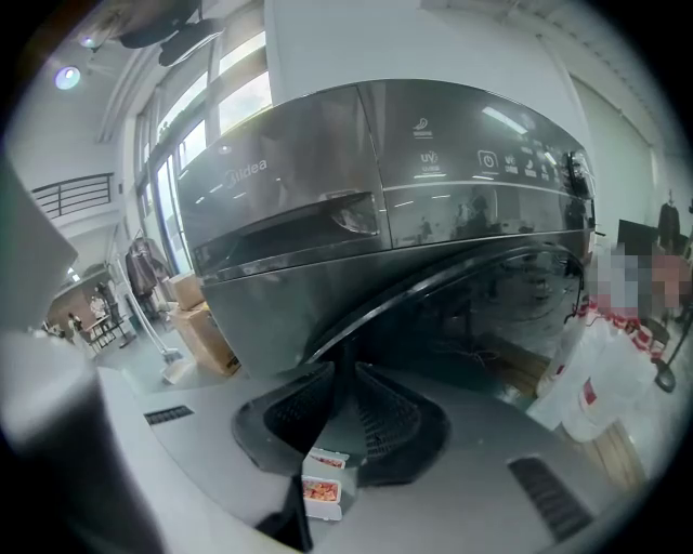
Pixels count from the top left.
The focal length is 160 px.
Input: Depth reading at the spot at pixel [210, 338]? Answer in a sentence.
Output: Its depth is about 778 mm.
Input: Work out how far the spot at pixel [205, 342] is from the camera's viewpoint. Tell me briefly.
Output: 751 mm.
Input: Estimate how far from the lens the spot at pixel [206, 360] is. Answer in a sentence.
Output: The depth is 854 mm.
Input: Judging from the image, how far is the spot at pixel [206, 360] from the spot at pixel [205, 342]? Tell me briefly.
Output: Estimated: 256 mm.
